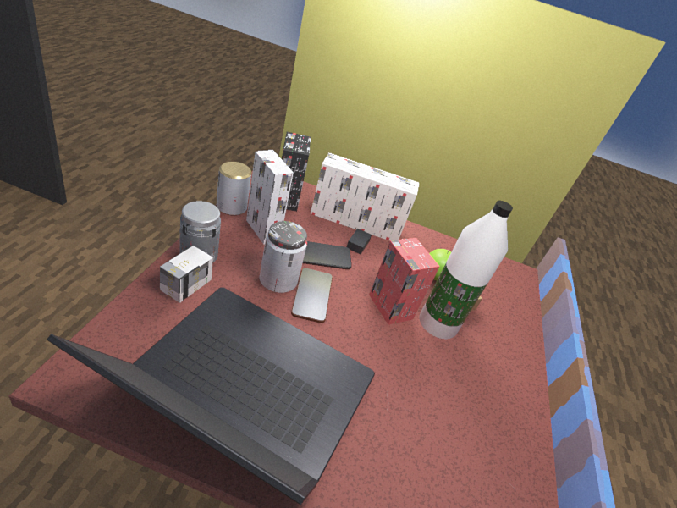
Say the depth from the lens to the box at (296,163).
108.1 centimeters
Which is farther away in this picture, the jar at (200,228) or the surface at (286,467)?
the jar at (200,228)
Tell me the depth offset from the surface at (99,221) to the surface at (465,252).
-150.4 centimeters
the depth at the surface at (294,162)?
107.9 centimeters
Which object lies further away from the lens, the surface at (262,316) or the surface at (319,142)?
the surface at (319,142)
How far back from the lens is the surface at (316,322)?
89.5 centimeters
